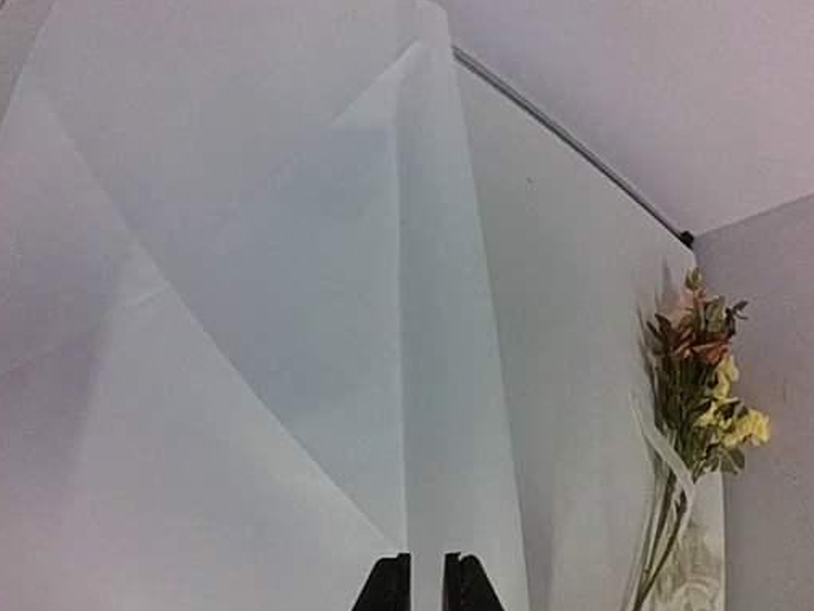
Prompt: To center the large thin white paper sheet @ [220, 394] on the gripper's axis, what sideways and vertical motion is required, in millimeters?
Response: The sideways and vertical offset from the gripper's axis to the large thin white paper sheet @ [220, 394] is 117 millimeters left and 80 millimeters down.

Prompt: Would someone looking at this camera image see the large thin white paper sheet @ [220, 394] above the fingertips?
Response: Yes.

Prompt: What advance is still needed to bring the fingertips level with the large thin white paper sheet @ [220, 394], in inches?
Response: 6.5 inches more.

